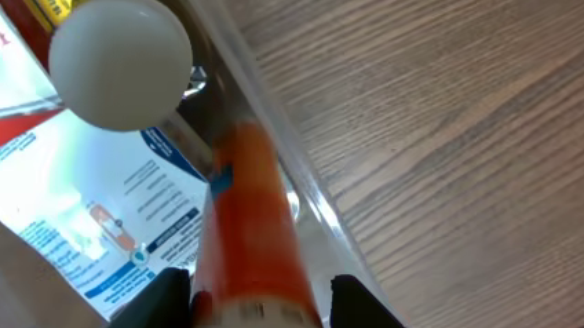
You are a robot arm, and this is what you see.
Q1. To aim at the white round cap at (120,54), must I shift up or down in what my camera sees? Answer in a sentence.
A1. To face the white round cap at (120,54) head-on, the arm should shift in its camera frame up.

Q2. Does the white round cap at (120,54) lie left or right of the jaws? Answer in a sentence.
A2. Relative to my fingers, the white round cap at (120,54) is on my left.

